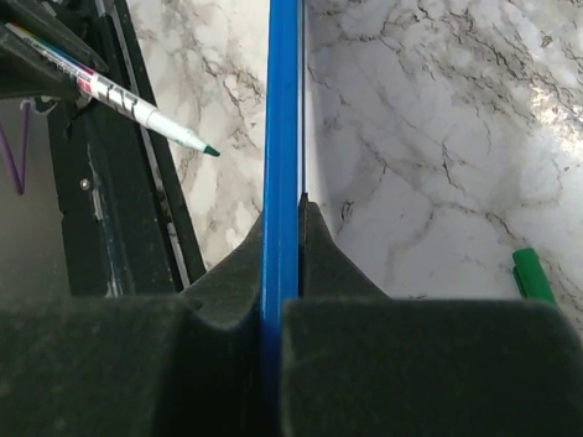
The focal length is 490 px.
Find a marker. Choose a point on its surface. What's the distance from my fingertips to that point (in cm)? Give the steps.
Where the fingertips would meet: pixel (294, 213), depth: about 14.9 cm
Marker: pixel (92, 83), depth: about 21.8 cm
Forward = object depth - fingertip depth = 21.8 - 14.9 = 6.9 cm
Right of the fingertips: about -9.4 cm
Down from the fingertips: about -4.9 cm
Straight-line distance = sqrt(forward^2 + right^2 + down^2) = sqrt(6.9^2 + (-9.4)^2 + (-4.9)^2) = 12.6 cm
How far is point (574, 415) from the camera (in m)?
0.029
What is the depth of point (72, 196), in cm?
48.7
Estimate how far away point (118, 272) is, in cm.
41.4
